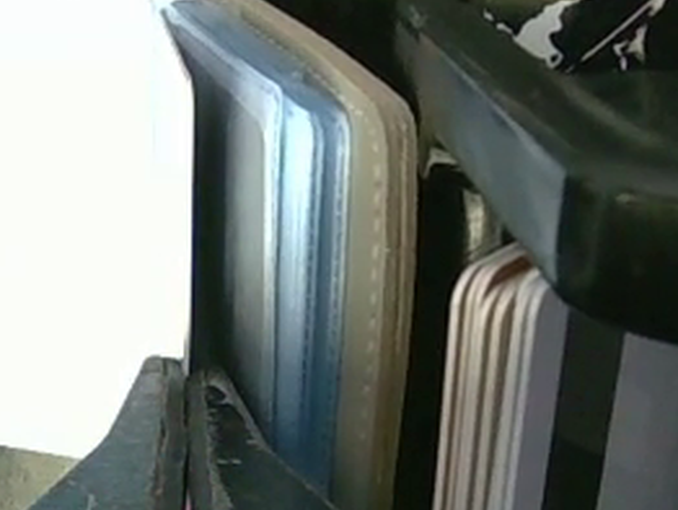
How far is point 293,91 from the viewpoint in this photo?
0.13m

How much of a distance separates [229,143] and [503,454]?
0.190 ft

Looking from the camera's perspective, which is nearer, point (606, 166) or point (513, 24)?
point (606, 166)

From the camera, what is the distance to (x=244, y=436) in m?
0.11

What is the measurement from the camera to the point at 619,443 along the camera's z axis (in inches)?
4.98

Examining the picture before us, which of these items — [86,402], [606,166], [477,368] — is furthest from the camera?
[86,402]

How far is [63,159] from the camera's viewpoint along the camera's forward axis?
176mm

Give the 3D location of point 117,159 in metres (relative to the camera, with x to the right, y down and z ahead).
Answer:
(-0.038, -0.016, 0.171)

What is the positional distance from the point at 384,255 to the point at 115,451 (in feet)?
0.15

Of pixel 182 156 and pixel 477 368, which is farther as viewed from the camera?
pixel 182 156

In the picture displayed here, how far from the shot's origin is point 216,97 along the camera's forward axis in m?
0.15

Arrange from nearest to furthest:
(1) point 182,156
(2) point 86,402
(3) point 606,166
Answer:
1. (3) point 606,166
2. (1) point 182,156
3. (2) point 86,402

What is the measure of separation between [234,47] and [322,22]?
18mm

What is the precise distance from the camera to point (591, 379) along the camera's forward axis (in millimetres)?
124

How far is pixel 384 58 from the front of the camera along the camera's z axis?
152 millimetres

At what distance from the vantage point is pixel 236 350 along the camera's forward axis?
151mm

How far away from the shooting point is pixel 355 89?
0.13 meters

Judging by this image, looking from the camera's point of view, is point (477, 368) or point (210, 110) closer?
point (477, 368)

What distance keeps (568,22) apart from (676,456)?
0.184 ft

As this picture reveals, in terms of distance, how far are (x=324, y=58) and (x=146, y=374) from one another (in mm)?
50

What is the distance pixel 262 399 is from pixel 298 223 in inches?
1.04

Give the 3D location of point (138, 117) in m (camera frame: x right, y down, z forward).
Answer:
(-0.034, -0.023, 0.167)

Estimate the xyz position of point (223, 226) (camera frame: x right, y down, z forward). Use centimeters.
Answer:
(-1.8, -0.4, 15.3)
